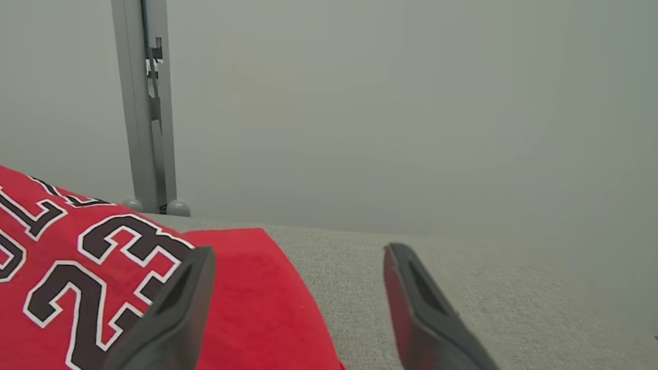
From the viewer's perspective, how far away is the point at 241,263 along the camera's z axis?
0.240m

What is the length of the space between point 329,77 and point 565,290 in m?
0.404

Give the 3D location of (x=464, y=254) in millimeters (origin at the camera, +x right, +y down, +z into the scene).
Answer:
(133, 69, 421)

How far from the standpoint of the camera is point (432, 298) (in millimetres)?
87

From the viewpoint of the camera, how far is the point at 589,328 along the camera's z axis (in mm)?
333

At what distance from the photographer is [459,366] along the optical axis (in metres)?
0.069

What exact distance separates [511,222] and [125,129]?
2.090ft

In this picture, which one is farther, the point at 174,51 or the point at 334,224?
the point at 334,224

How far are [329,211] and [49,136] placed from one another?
0.464 meters

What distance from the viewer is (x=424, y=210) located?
701mm

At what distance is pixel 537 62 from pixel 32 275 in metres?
0.636

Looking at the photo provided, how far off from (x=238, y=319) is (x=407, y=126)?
1.596 feet

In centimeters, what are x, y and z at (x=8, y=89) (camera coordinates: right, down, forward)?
(-48.5, -14.6, 60.2)

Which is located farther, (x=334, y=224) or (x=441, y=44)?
(x=334, y=224)

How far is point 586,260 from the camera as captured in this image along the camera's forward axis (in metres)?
0.731

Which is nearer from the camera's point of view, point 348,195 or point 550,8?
point 550,8

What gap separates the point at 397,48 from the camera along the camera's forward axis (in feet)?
1.987

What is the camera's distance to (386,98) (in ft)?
2.071

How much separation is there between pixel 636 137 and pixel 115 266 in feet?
2.352

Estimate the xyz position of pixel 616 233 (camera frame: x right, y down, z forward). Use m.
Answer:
(0.468, 0.081, 0.710)

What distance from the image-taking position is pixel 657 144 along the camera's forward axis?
0.650m
